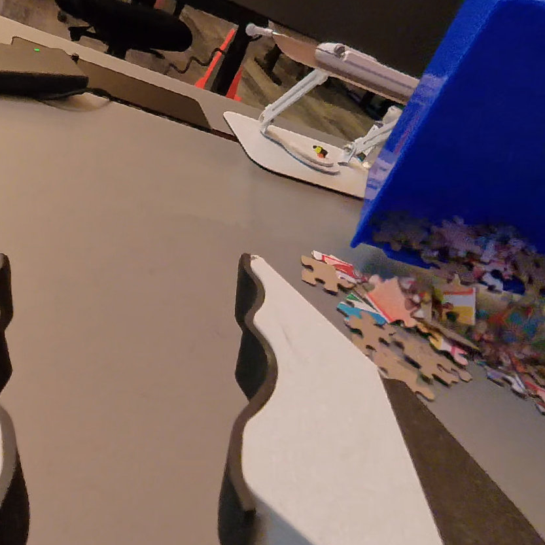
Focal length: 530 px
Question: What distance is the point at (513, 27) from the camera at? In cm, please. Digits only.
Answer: 44.9

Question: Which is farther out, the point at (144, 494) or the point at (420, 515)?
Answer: point at (144, 494)

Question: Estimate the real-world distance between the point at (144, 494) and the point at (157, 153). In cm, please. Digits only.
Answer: 38.9

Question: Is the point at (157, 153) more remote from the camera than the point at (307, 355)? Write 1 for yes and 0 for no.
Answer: 1

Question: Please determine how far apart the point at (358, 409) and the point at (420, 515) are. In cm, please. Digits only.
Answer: 1.9

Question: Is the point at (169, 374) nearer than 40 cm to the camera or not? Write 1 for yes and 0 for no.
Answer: 1

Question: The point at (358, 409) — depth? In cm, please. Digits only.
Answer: 9.0

